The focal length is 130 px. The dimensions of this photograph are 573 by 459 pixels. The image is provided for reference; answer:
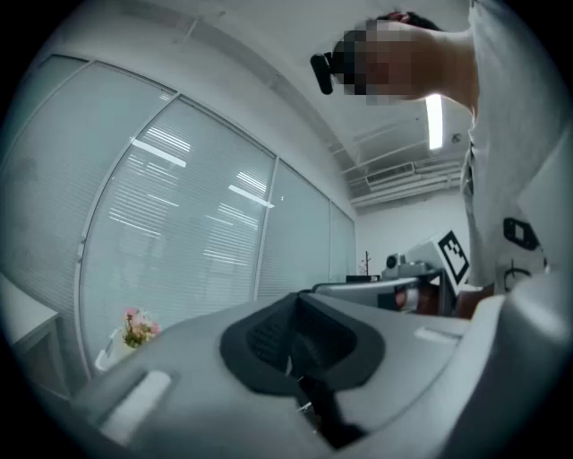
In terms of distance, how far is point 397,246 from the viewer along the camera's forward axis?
6.665ft

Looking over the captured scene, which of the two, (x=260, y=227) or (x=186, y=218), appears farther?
(x=260, y=227)

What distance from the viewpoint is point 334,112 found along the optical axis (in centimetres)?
164.3

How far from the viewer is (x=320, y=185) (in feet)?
6.386

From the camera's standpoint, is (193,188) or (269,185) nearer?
(193,188)

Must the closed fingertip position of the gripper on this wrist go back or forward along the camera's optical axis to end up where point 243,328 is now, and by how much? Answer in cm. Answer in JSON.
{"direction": "back", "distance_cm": 5.0}

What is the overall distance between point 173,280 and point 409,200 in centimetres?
347.2

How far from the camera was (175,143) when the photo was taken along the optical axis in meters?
0.766

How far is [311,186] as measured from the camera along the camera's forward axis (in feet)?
5.963

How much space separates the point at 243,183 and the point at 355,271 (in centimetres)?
240.9

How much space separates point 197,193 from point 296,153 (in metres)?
1.364

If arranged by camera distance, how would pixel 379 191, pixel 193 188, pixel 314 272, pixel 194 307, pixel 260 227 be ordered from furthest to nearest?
pixel 379 191, pixel 314 272, pixel 260 227, pixel 193 188, pixel 194 307

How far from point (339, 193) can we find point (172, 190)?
238.4 cm

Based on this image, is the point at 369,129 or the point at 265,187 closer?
the point at 265,187

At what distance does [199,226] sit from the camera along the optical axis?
842mm

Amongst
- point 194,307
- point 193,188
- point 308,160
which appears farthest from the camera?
point 308,160

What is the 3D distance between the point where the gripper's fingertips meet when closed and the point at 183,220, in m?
0.988

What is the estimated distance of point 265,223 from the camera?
47.61 inches

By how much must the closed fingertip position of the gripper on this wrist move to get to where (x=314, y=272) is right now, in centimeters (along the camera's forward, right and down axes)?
(144.7, 29.2, 47.7)

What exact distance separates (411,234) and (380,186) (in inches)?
40.51

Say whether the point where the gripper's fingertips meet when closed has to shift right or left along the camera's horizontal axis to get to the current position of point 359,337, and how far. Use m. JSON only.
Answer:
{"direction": "right", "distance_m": 0.024}

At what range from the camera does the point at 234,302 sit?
895mm

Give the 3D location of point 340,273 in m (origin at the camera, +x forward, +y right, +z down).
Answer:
(1.958, 0.790, 0.714)

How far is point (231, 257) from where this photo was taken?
37.72 inches

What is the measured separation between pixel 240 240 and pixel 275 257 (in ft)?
1.195

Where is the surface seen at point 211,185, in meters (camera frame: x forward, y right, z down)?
(0.944, -0.609, -0.335)

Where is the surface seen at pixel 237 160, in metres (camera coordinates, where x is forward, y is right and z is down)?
(1.127, -0.480, -0.620)
